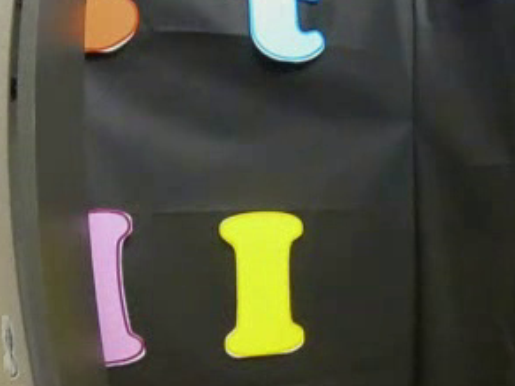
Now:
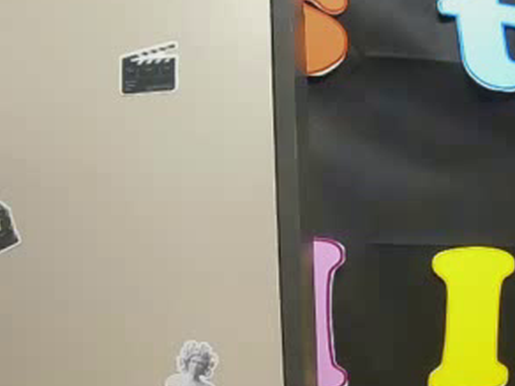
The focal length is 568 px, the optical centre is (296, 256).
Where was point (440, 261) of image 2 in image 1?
[226, 227]
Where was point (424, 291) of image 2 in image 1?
[213, 257]
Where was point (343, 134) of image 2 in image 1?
[128, 107]
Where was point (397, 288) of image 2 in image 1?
[186, 254]
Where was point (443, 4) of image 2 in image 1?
out of view
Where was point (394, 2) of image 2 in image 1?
out of view
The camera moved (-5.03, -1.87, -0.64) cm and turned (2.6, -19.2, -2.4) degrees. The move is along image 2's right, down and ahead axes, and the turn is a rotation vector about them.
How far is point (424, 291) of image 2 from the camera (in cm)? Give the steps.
Match in image 1: (213, 257)
Lens distortion: too large to triangulate
Depth by eye ~ 106.3 cm
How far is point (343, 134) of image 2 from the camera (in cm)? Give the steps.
Match in image 1: (128, 107)
Lens distortion: too large to triangulate
Depth by eye ~ 105.8 cm
